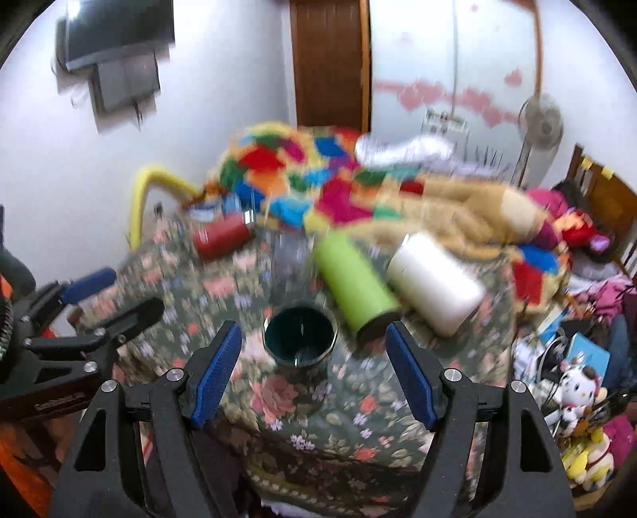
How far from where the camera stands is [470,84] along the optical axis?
124.0 centimetres

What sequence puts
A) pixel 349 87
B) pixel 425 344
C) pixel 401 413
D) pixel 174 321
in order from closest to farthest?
pixel 401 413, pixel 425 344, pixel 174 321, pixel 349 87

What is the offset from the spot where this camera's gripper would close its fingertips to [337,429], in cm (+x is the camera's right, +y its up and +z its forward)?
(2.9, -15.1, 10.3)

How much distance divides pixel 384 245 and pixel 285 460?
0.51 m

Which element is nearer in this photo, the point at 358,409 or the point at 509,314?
the point at 358,409

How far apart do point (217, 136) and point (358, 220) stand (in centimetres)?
155.4

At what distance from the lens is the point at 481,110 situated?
1.33 meters

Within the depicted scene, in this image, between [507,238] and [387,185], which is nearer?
[507,238]

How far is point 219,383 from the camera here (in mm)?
83

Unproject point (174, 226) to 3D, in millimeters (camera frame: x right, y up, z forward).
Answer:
(-419, 115, 672)

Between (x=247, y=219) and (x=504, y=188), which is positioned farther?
(x=504, y=188)

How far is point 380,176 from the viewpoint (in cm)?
79.0

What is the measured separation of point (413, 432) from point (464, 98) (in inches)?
86.43

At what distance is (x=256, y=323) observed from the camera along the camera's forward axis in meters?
0.34

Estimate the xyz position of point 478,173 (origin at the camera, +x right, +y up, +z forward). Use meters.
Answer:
(0.560, 0.302, 0.642)

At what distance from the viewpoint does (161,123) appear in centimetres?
110.2

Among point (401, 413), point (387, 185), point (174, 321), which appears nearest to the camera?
point (401, 413)

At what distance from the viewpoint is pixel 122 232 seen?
3.478 ft

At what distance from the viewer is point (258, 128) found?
976 mm

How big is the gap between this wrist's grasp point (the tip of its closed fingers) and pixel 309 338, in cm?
15.8

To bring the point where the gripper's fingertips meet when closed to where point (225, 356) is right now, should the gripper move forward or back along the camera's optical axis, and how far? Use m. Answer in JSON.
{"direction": "back", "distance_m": 0.038}

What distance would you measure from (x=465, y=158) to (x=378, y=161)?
4.557 feet

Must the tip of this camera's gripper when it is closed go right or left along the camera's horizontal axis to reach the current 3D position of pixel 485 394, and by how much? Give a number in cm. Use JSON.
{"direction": "right", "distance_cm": 5.9}

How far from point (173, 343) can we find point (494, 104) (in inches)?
93.76

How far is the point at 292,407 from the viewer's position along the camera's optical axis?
0.26 meters

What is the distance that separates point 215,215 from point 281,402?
67.7cm

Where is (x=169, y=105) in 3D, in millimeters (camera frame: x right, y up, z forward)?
(-869, 971, 1100)
